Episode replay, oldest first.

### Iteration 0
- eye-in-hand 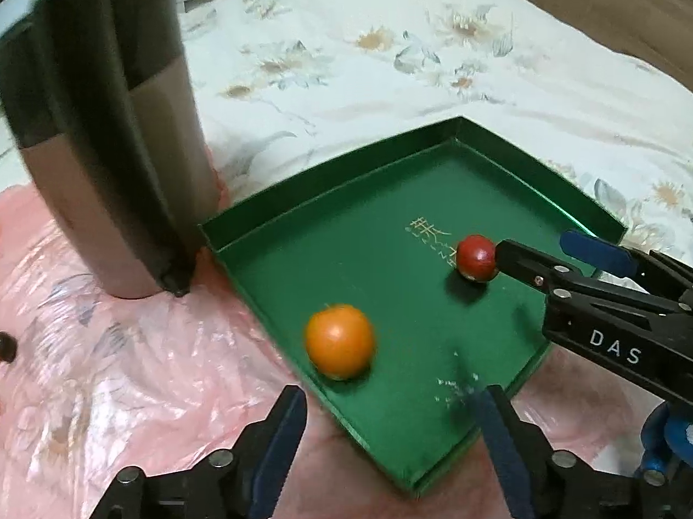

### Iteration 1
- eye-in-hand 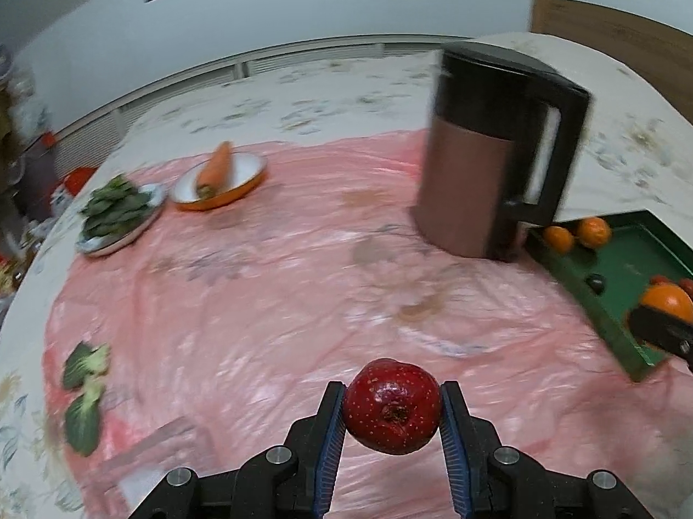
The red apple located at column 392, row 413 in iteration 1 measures 30 millimeters across.
